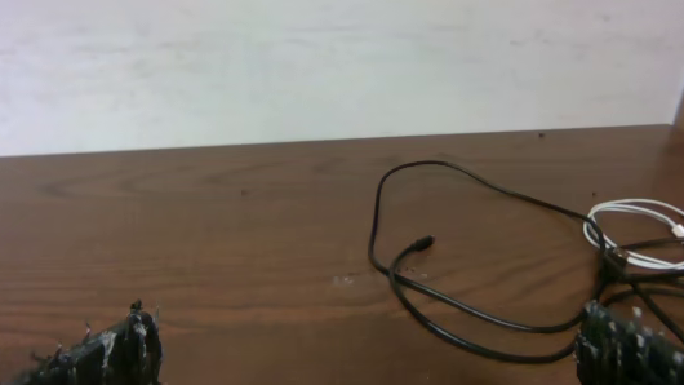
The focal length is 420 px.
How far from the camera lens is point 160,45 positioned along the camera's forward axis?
1.785 feet

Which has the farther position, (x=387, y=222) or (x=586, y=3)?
(x=586, y=3)

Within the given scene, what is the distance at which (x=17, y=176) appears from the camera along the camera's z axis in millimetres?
552

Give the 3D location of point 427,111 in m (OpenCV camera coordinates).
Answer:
(0.125, -0.117, 0.605)

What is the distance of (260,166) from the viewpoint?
55.1 centimetres

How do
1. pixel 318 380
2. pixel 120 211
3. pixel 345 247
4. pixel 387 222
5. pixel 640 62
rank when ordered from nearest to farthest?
pixel 318 380
pixel 345 247
pixel 387 222
pixel 120 211
pixel 640 62

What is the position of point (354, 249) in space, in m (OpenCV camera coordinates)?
(0.012, 0.054, 0.391)

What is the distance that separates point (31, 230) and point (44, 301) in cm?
12.9

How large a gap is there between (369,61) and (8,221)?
1.499 feet

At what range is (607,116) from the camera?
620mm

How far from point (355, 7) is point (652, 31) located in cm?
41.7

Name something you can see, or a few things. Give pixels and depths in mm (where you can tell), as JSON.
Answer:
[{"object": "white wall", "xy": [338, 44], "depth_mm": 555}, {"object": "black cable", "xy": [461, 343]}]

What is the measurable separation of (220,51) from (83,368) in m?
0.534

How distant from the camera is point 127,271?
1.236 feet

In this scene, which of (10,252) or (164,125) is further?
(164,125)

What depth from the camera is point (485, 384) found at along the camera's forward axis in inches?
10.38

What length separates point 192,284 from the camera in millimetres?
360

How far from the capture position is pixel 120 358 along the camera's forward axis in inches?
3.27
